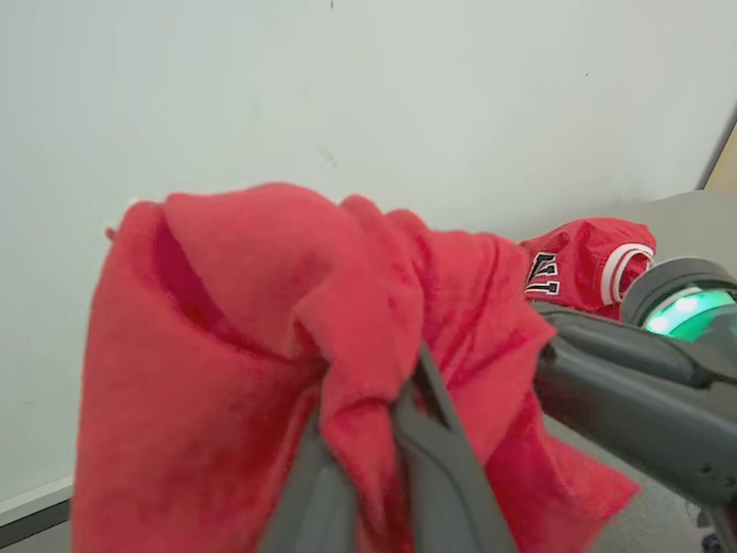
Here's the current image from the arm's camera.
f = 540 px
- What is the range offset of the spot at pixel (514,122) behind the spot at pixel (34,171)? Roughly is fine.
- 16 inches
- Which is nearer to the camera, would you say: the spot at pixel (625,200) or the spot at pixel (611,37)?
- the spot at pixel (611,37)
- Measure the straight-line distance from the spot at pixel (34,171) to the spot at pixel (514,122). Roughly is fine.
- 27 inches
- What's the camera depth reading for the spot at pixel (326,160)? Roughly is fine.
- 26 inches
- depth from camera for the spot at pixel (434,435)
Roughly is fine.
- 3 inches
